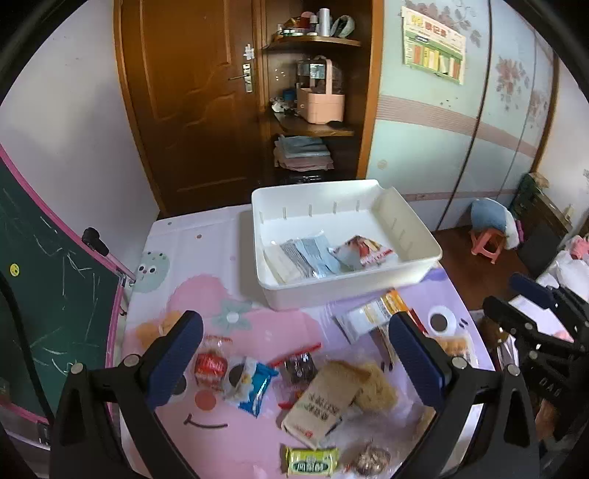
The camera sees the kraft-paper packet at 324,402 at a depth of 24 cm.
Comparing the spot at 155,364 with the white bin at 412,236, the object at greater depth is the white bin at 412,236.
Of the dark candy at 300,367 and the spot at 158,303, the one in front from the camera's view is the dark candy at 300,367.
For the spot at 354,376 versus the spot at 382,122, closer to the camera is the spot at 354,376.
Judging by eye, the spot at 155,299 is 38 cm from the camera.
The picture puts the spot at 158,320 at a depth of 35 cm.
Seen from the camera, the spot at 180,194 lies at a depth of 154 cm.
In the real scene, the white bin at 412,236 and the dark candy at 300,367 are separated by 33 cm, point to point.
